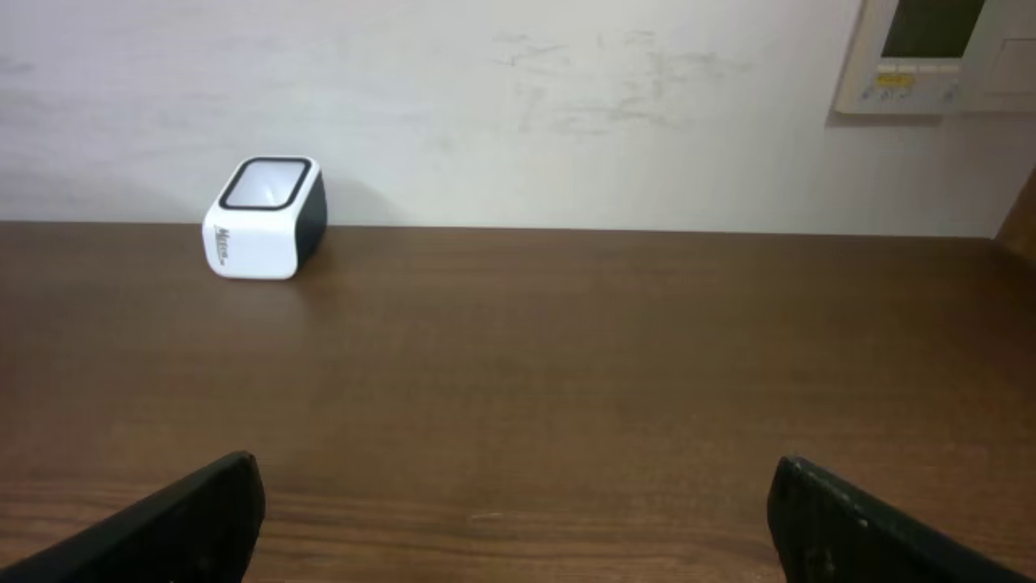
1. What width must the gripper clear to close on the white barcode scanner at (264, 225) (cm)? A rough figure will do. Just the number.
12
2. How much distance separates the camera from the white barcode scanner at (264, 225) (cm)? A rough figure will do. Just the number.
49
